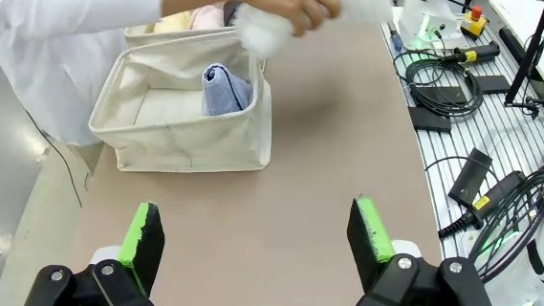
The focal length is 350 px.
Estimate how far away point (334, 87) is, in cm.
68.4
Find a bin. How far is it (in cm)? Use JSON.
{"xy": [182, 142], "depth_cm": 52.5}
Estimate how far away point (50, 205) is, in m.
1.625
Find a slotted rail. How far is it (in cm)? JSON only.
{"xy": [467, 133], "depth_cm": 73.2}
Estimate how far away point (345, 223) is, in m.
0.494
